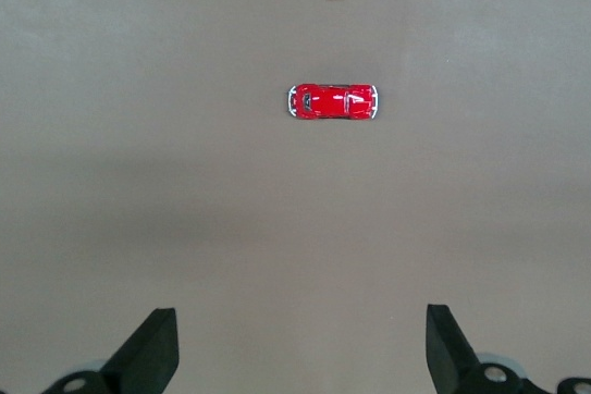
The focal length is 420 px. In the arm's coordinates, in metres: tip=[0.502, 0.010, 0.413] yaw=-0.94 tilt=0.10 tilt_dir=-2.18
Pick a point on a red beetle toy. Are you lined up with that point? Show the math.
Red beetle toy: at (333, 101)
Spot straight below the gripper: (313, 146)
Error right in the image ≈ 0.027 m
Error up in the image ≈ 0.061 m
Image right, in the arm's axes = (cos(yaw), sin(yaw)) = (cos(-0.94), sin(-0.94)) = (0.590, -0.808)
Image up, in the arm's axes = (-sin(yaw), cos(yaw)) = (0.808, 0.590)
Move = error right · image right + error up · image up = 0.027 · (0.590, -0.808) + 0.061 · (0.808, 0.590) = (0.065, 0.014) m
New position = tip + move = (0.502, 0.010) + (0.065, 0.014) = (0.567, 0.024) m
Length of the move = √(0.065² + 0.014²) = 0.066 m
Lined up (within 0.02 m)? 0.066 ≥ 0.02, so no
